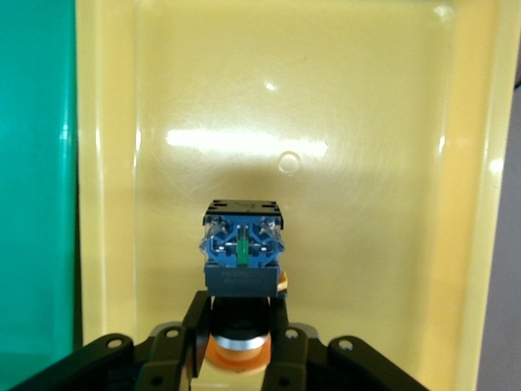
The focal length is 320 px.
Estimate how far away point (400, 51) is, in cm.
21.5
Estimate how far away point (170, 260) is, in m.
0.228
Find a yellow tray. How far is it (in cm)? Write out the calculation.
Location: (356, 113)
Edge pixels: (80, 195), (498, 195)
Span in the image = 498 - 80 = 418 px
True span ≈ 26.2 cm
Distance from the camera = focal length × true span / span in the image = 320 × 26.2 / 418 = 20.1 cm
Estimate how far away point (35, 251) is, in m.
0.227
